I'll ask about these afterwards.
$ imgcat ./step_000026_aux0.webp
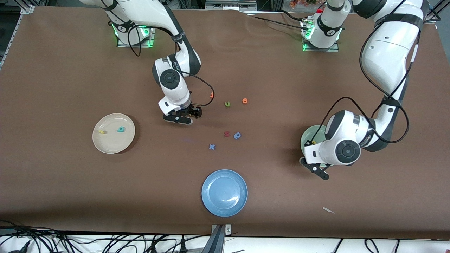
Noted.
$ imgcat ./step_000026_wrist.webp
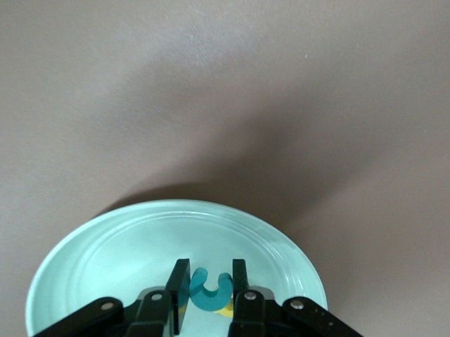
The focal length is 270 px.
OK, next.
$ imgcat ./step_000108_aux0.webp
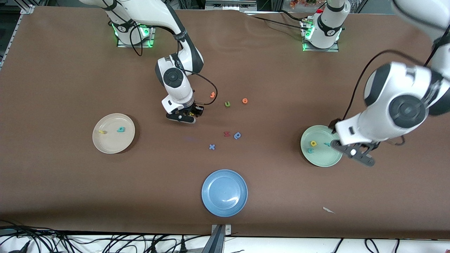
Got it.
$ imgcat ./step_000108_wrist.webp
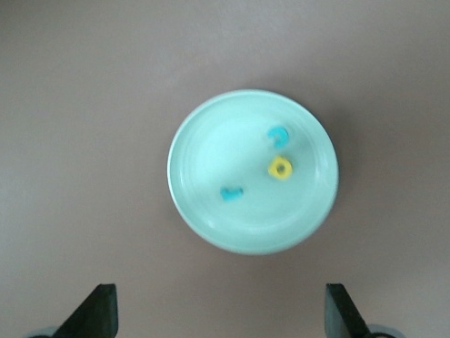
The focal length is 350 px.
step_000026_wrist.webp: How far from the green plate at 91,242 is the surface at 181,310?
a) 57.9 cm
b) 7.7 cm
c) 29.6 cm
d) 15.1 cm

b

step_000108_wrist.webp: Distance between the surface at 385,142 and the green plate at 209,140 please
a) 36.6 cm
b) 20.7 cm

b

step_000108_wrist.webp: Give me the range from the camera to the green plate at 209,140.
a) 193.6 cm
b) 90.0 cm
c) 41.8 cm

c

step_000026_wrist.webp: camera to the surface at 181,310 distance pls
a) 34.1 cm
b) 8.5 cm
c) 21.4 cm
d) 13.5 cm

d

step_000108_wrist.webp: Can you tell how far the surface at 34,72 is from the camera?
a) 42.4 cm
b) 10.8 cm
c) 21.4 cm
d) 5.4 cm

a

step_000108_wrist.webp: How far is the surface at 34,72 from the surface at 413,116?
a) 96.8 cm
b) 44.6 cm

b

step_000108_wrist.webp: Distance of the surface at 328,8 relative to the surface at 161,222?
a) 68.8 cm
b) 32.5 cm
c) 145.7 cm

b

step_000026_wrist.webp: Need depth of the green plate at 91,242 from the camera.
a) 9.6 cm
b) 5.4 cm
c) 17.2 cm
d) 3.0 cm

c

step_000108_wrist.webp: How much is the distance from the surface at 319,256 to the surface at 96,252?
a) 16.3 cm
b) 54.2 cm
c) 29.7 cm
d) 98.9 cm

c

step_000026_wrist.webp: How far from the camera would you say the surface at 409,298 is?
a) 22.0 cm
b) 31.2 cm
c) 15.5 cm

a

